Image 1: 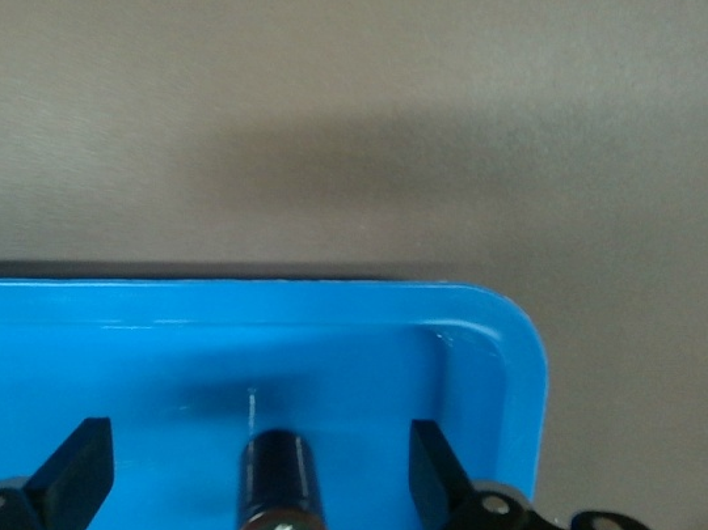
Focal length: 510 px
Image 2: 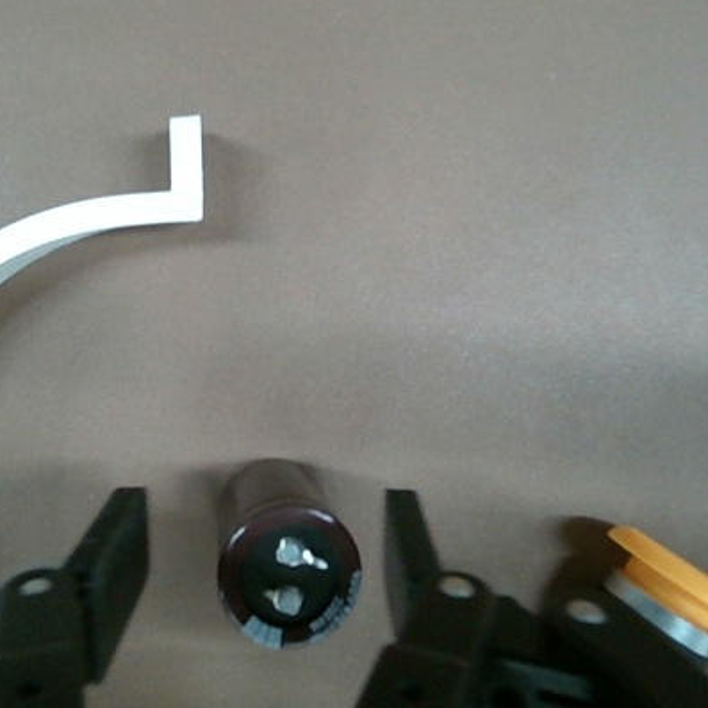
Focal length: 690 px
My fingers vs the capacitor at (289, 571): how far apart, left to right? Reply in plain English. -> About 0.7cm to the right, I think.
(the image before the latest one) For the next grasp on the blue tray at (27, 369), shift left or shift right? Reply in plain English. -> Left, I think.
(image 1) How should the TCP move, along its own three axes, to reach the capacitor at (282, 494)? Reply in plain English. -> 0.7cm to the right, 1.1cm down and 0.8cm back in the gripper frame.
